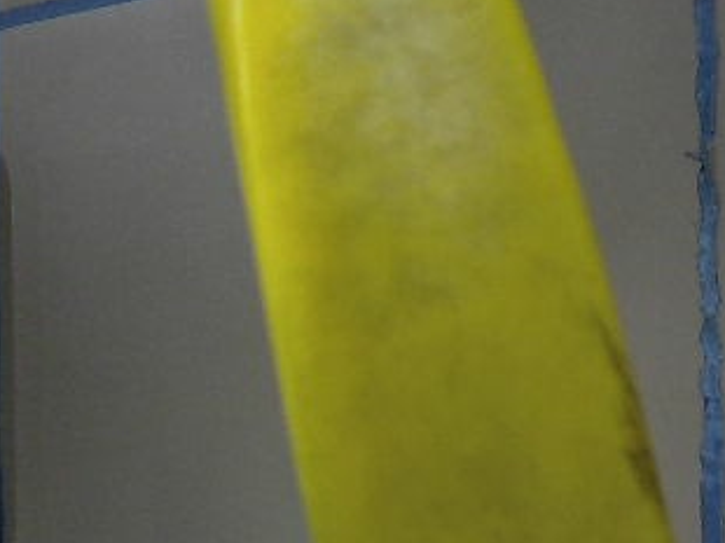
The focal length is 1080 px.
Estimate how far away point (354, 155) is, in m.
0.128
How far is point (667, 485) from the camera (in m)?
0.418
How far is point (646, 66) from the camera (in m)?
0.421
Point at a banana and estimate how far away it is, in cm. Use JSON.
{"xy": [485, 511], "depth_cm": 12.3}
